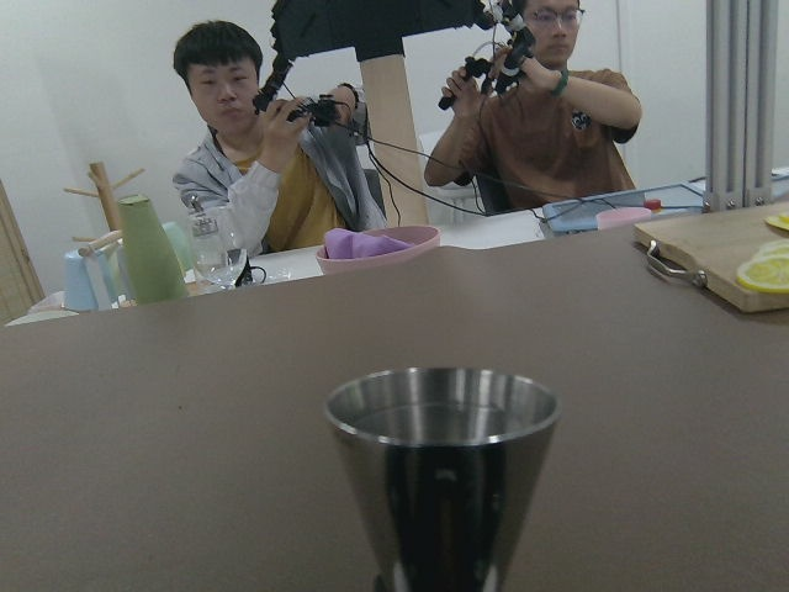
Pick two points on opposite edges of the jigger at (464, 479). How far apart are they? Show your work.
Actual span ~ 4.6 cm
Edge pixels: (349, 479), (536, 479)
Span in pixels = 536 - 349 = 187 px
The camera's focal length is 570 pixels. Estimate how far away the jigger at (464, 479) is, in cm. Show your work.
Depth = focal length * actual span / span in pixels = 570 * 4.6 / 187 = 14.0 cm
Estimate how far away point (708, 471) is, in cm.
26.5
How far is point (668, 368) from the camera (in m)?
0.360
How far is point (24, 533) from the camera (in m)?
0.313
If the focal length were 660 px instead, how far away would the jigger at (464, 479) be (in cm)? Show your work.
Depth = focal length * actual span / span in pixels = 660 * 4.6 / 187 = 16.2 cm
